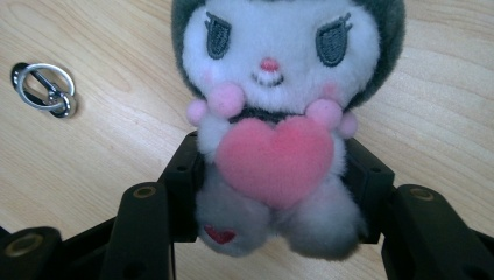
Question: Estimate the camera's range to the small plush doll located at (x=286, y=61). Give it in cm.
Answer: 5.8 cm

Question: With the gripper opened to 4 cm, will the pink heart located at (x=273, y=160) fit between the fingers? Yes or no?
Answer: Yes

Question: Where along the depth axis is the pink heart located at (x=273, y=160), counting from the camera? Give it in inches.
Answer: 2.2 in

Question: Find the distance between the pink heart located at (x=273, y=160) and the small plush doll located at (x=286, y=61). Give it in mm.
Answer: 23 mm

